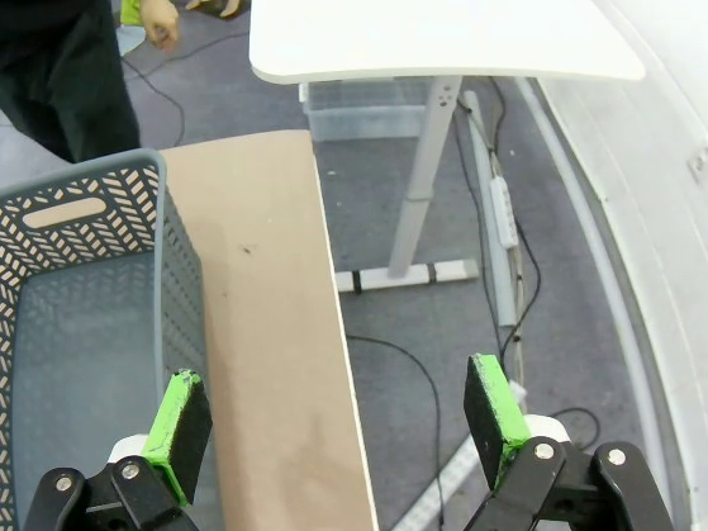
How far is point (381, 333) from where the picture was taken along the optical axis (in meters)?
1.11

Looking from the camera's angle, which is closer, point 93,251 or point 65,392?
point 65,392

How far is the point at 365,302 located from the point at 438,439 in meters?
0.38

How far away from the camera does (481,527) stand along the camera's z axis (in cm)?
7.3

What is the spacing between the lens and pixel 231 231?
1.445 feet

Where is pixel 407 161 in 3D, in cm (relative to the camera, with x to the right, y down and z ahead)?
(16.5, -32.3, 140.2)

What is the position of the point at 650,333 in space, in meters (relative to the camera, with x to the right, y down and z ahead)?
(0.797, 0.181, 1.052)

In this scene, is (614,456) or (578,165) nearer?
(614,456)

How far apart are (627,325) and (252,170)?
3.658ft

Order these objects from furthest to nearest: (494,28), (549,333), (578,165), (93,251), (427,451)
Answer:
(578,165) > (549,333) > (427,451) > (494,28) > (93,251)

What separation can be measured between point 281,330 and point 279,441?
9.7 cm

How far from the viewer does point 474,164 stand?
4.615 feet

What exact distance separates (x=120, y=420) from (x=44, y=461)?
0.09 metres

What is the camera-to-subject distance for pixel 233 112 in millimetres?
1457

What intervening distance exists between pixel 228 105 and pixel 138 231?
4.004 ft

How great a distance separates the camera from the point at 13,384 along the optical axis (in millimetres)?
351

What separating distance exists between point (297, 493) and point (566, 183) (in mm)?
1326

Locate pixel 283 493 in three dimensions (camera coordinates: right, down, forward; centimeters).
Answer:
(-5.6, 18.0, 33.0)

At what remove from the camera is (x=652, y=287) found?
1036mm

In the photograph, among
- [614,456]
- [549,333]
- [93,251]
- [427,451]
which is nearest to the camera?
[614,456]

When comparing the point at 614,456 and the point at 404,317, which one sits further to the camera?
the point at 404,317

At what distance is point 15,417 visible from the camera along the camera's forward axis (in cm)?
33.6

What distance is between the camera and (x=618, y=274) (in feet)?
3.84
